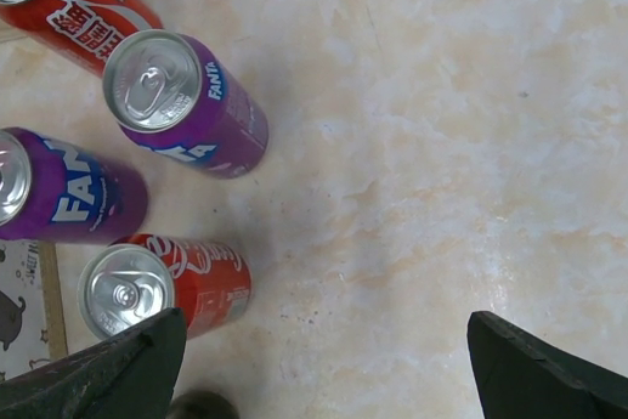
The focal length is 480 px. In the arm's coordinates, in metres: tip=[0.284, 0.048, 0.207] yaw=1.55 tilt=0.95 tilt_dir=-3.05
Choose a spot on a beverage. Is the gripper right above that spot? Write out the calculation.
Beverage: pixel (175, 102)
Spot straight below the gripper: (367, 299)
Error right in the image ≈ -0.091 m
Error up in the image ≈ 0.101 m
Image right, in the arm's axes = (cos(yaw), sin(yaw)) = (cos(1.55), sin(1.55)) = (0.021, 1.000)
Image up, in the arm's axes = (-sin(yaw), cos(yaw)) = (-1.000, 0.021)
Move = error right × image right + error up × image up = -0.091 × (0.021, 1.000) + 0.101 × (-1.000, 0.021) = (-0.103, -0.089) m
Goal = tip + move = (0.284, 0.048) + (-0.103, -0.089) = (0.181, -0.041) m
Length of the move = √((-0.103)² + (-0.089)²) = 0.136 m
Lined up (within 0.02 m)? 0.136 ≥ 0.02, so no
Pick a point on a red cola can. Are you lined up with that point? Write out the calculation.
Red cola can: pixel (146, 273)
Spot straight below the gripper: (367, 299)
Error right in the image ≈ -0.104 m
Error up in the image ≈ 0.015 m
Image right, in the arm's axes = (cos(yaw), sin(yaw)) = (cos(1.55), sin(1.55)) = (0.021, 1.000)
Image up, in the arm's axes = (-sin(yaw), cos(yaw)) = (-1.000, 0.021)
Move = error right × image right + error up × image up = -0.104 × (0.021, 1.000) + 0.015 × (-1.000, 0.021) = (-0.017, -0.104) m
Goal = tip + move = (0.284, 0.048) + (-0.017, -0.104) = (0.267, -0.056) m
Length of the move = √((-0.017)² + (-0.104)²) = 0.105 m
Lined up (within 0.02 m)? 0.105 ≥ 0.02, so no
